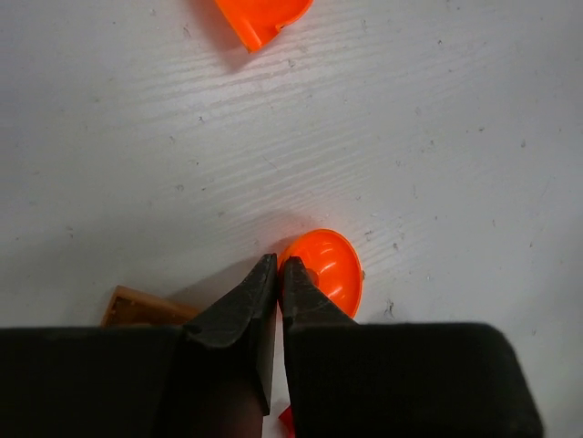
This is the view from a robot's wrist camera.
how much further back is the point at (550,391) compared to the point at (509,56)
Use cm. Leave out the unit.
5.2
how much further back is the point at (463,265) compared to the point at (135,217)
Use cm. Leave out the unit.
6.4
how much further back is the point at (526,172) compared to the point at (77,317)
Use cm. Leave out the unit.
7.6
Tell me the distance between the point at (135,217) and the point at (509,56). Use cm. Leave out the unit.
21.6
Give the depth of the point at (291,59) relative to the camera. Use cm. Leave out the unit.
15.7
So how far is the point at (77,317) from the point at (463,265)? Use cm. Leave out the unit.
19.7
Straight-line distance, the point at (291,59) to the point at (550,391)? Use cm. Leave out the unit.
28.3
